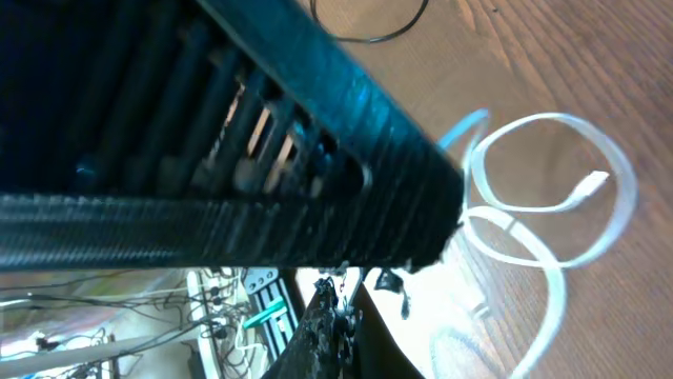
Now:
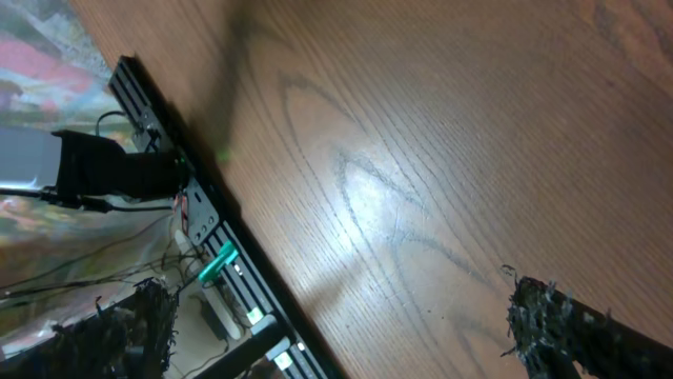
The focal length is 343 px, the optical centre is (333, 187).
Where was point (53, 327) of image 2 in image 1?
[37, 340]
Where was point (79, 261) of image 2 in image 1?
[92, 279]
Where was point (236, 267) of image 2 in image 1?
[279, 323]
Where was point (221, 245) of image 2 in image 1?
[271, 300]
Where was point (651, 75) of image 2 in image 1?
[670, 246]
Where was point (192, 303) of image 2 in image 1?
[183, 350]
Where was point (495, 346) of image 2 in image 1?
out of view
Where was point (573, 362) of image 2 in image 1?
on the gripper
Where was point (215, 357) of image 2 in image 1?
out of view
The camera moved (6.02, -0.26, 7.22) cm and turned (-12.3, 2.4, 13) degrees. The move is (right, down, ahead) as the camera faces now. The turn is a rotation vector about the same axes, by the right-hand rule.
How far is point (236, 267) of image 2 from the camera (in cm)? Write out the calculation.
Same point in image 1: (279, 323)
Lens distortion: small
With the camera's turn undone = (279, 323) rotated by (12.3, -2.4, -13) degrees = (290, 254)
Disparity in x = 290 − 236 = 54 px
Pixels from centre = 290 − 333 = -43 px
Depth = (focal length × move right − pixels from centre × move ahead) ÷ disparity = (343 × 6.02 − (-43) × 7.22) ÷ 54 = (2064.86 − (-310.46)) ÷ 54 = 2375.32 ÷ 54 = 44.0 cm
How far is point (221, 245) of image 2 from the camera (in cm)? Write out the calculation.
Same point in image 1: (271, 300)
Lens distortion: small
With the camera's turn undone = (271, 300) rotated by (12.3, -2.4, -13) degrees = (277, 236)
Disparity in x = 277 − 221 = 56 px
Pixels from centre = 277 − 333 = -56 px
Depth = (focal length × move right − pixels from centre × move ahead) ÷ disparity = (343 × 6.02 − (-56) × 7.22) ÷ 56 = (2064.86 − (-404.32)) ÷ 56 = 2469.18 ÷ 56 = 44.1 cm
